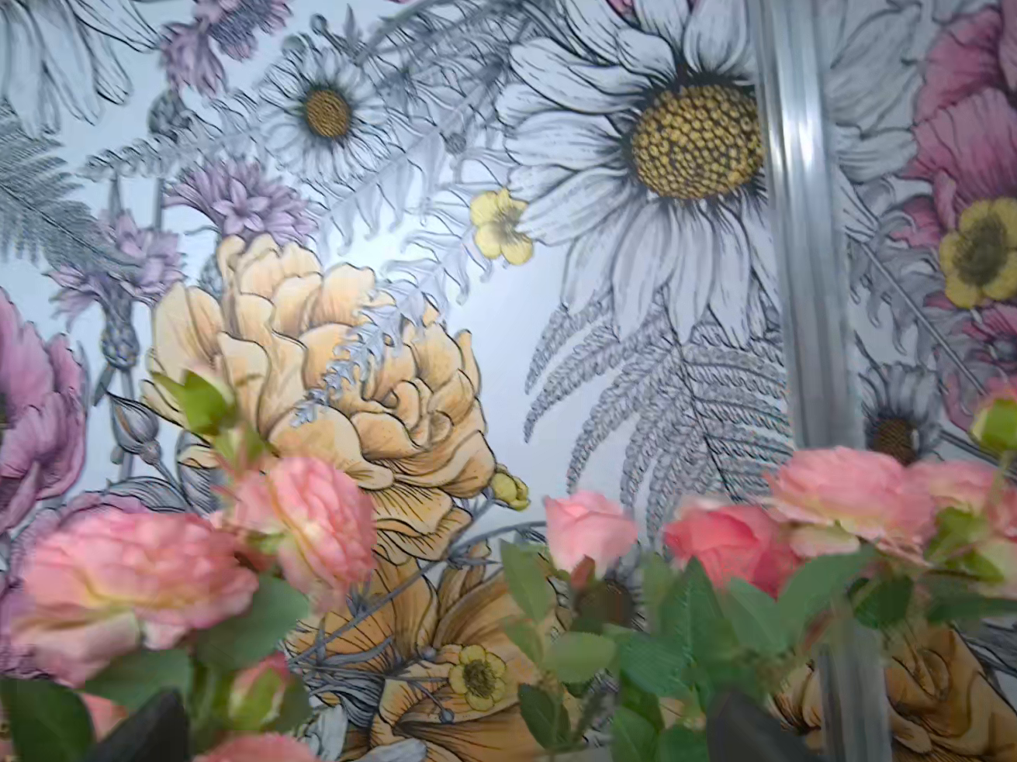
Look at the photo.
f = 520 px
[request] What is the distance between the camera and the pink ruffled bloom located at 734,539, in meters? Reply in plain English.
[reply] The pink ruffled bloom located at 734,539 lies at roughly 0.289 meters from the camera.
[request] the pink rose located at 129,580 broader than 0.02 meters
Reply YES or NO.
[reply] YES.
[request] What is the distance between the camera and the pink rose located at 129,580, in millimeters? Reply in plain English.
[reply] The camera sees the pink rose located at 129,580 at a depth of 169 millimeters.
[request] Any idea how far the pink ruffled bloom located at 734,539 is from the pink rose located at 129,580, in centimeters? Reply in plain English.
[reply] The Euclidean distance from the pink ruffled bloom located at 734,539 to the pink rose located at 129,580 measures 29.0 centimeters.
